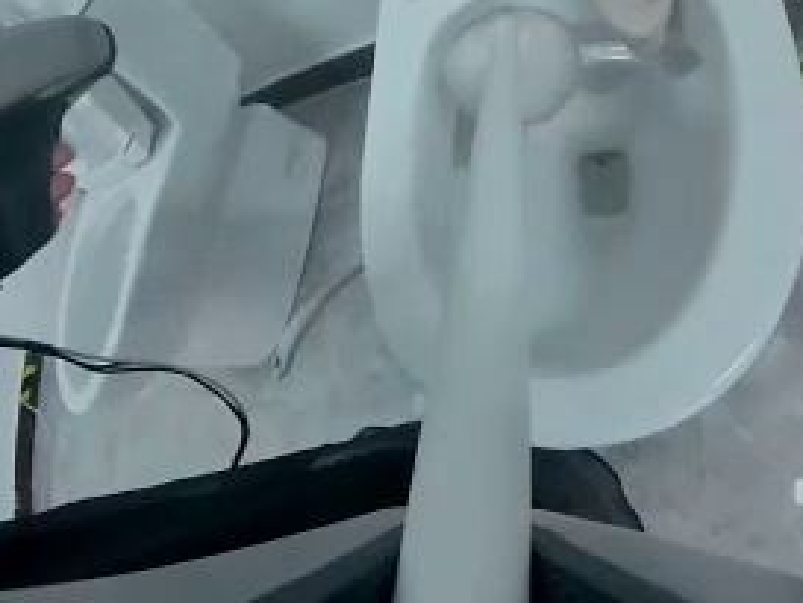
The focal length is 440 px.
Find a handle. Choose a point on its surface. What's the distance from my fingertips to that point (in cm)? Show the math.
Where the fingertips would meet: pixel (440, 492), depth ≈ 10.7 cm
Handle: pixel (466, 489), depth ≈ 8.9 cm
Forward = object depth - fingertip depth = 8.9 - 10.7 = -1.8 cm
Right of the fingertips ≈ 0.7 cm
Down from the fingertips ≈ -1.0 cm
Distance = sqrt(forward^2 + right^2 + down^2) = sqrt((-1.8)^2 + 0.7^2 + (-1.0)^2) = 2.2 cm
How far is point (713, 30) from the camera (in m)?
0.30
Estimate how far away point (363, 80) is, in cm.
106.5
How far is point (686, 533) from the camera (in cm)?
56.0
